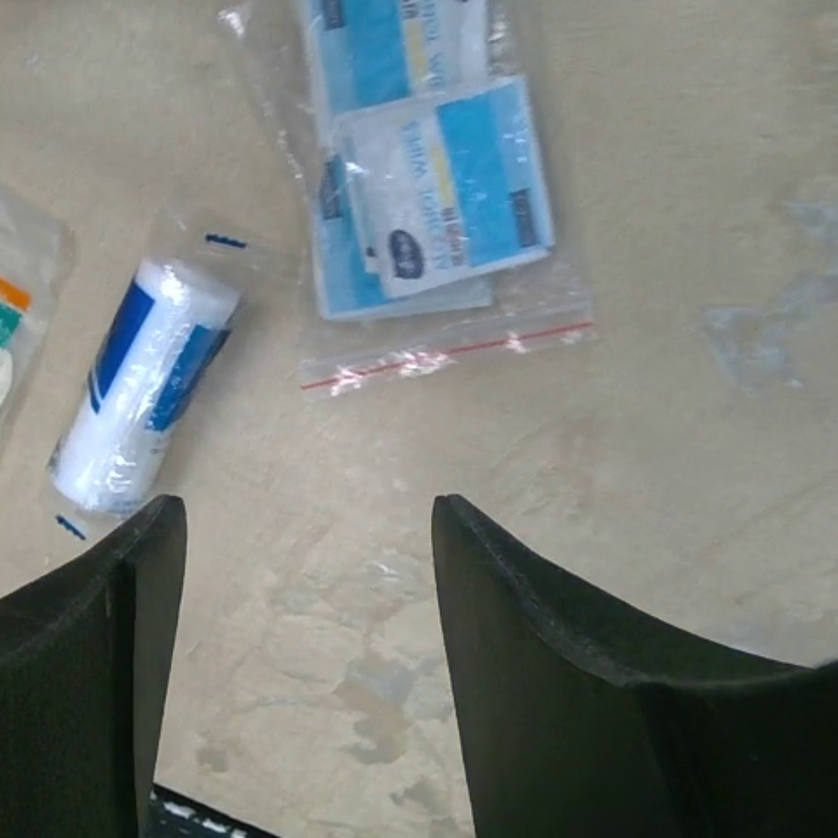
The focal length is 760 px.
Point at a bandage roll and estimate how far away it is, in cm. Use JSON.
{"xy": [170, 323], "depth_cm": 21.7}
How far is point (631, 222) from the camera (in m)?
0.220
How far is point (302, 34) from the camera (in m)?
0.205
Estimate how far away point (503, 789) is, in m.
0.095
